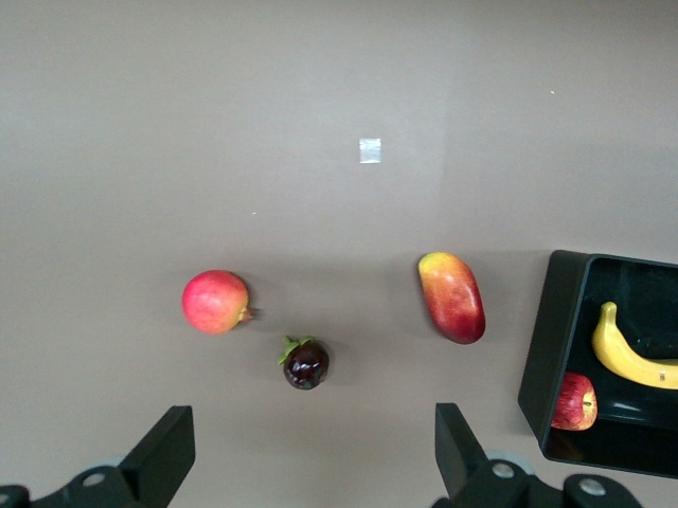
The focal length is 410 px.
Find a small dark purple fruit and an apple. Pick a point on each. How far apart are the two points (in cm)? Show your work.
Small dark purple fruit: at (304, 360), depth ≈ 51.0 cm
Apple: at (575, 413), depth ≈ 49.1 cm
Difference across the image ≈ 33.4 cm
Depth difference = 51.0 − 49.1 = 1.9 cm
Straight-line distance = √(difference across the image² + depth difference²) = √(33.4² + 1.9²) = 33.5 cm
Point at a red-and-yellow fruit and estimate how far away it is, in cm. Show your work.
Location: (448, 280)
Edges: (440, 252), (465, 343)
Size in the image = √((465 − 440)² + (343 − 252)²) = 94 px
Physical size ≈ 11.4 cm
Distance from the camera = focal length × physical size ÷ size in the image = 410 × 11.4 ÷ 94 = 49.7 cm
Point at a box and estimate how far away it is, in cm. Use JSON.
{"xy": [631, 436], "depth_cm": 52.7}
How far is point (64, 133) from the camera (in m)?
0.518
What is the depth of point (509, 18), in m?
0.473
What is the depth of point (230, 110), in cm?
50.4
